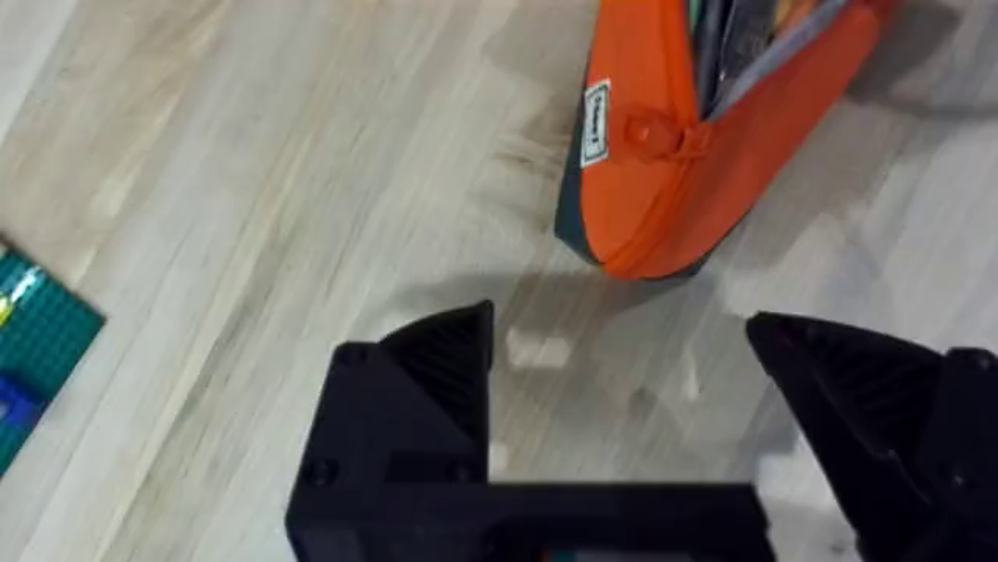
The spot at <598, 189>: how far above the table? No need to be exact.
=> approximately 5 centimeters
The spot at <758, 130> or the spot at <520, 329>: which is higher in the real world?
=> the spot at <758, 130>
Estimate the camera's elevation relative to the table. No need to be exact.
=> approximately 30 centimeters
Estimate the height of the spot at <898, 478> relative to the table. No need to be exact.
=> approximately 18 centimeters
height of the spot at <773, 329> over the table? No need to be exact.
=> approximately 13 centimeters
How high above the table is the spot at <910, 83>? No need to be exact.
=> approximately 0 centimeters
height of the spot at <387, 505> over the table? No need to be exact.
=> approximately 21 centimeters
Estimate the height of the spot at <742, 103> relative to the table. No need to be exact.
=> approximately 9 centimeters
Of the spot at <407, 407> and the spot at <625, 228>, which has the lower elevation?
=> the spot at <625, 228>
